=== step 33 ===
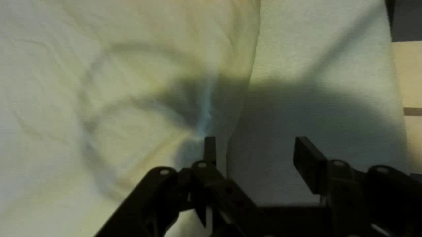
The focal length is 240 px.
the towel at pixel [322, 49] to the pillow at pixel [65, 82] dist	11.0in
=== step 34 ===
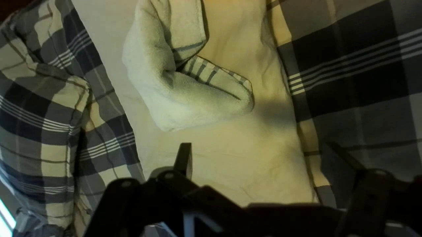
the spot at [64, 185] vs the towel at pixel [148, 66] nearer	the towel at pixel [148, 66]
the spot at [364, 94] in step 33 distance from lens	10.6in
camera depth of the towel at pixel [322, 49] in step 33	10.8in
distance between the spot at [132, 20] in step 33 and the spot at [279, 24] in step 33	6.4in
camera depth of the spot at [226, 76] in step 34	15.8in
